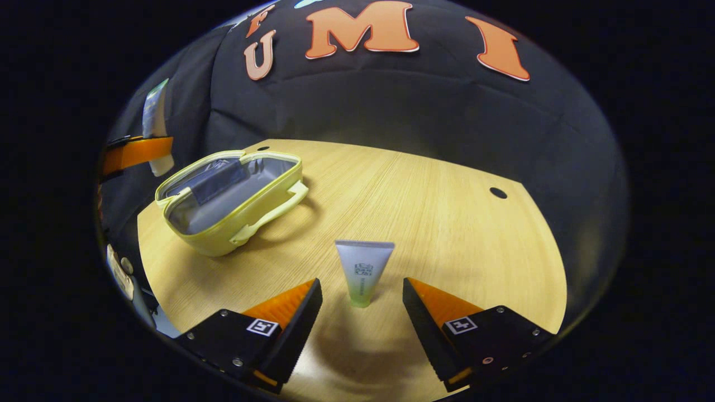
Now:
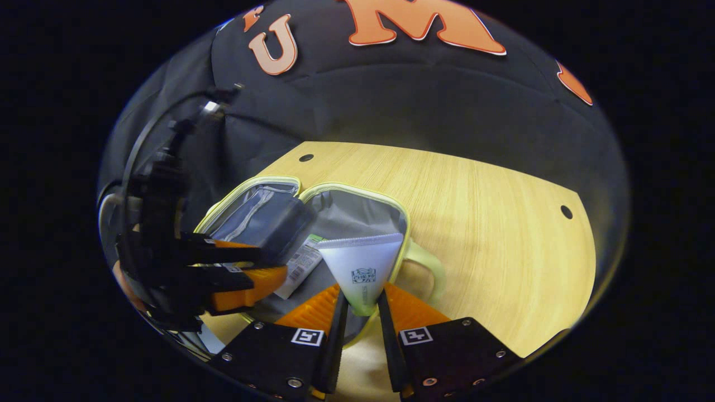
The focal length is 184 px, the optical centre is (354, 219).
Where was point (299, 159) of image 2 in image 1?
[257, 150]
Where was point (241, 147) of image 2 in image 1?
[218, 139]
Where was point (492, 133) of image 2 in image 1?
[414, 125]
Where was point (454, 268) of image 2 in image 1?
[331, 215]
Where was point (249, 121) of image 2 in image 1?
[229, 117]
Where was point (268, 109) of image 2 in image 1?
[245, 108]
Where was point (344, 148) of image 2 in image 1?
[293, 142]
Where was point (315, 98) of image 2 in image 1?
[278, 101]
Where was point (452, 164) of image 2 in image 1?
[372, 153]
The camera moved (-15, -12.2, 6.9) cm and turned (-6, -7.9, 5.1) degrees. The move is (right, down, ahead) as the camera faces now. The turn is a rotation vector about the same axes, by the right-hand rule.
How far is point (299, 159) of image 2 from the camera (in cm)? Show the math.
Same point in image 1: (257, 150)
Lens distortion: too large to triangulate
Depth by eye ≈ 55.4 cm
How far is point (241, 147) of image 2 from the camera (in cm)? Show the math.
Same point in image 1: (218, 139)
Lens distortion: too large to triangulate
Depth by eye ≈ 66.9 cm
